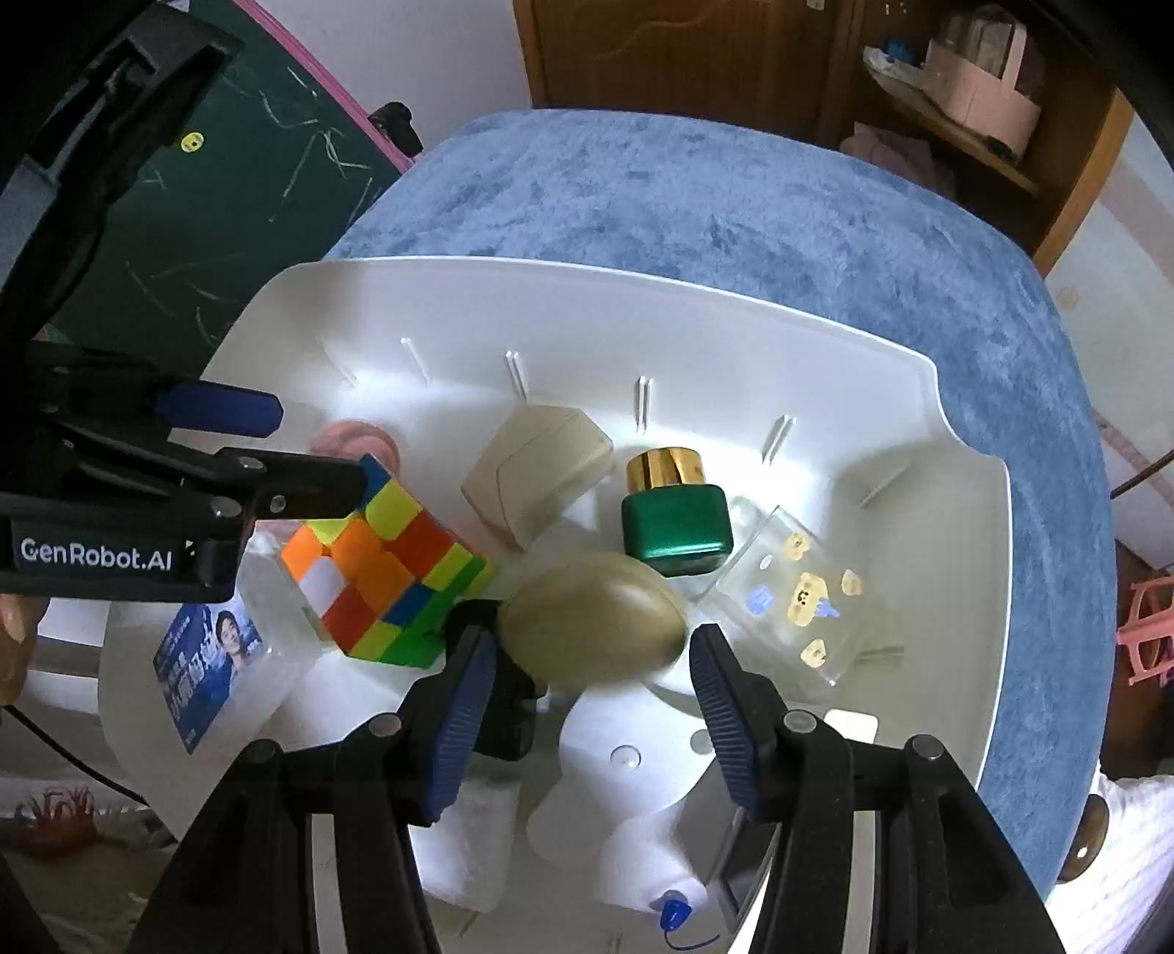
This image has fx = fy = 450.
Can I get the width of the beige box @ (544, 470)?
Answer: Just about 0.059 metres.
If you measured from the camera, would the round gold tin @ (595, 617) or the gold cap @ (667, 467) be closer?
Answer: The round gold tin sits closer.
